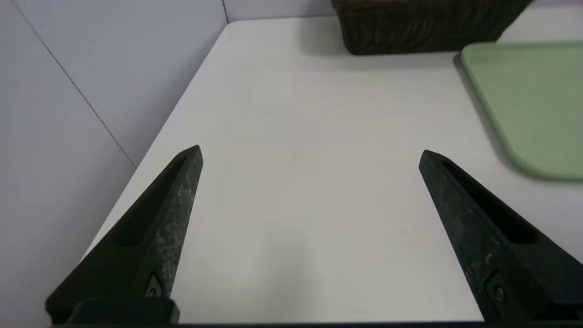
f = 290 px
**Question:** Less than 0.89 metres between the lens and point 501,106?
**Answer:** yes

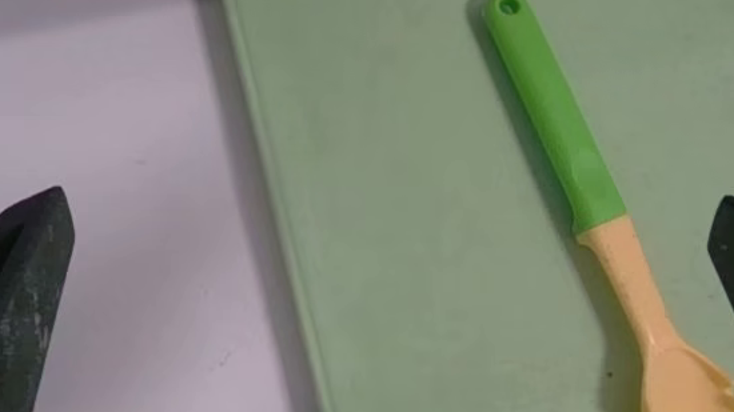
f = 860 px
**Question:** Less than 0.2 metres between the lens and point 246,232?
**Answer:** no

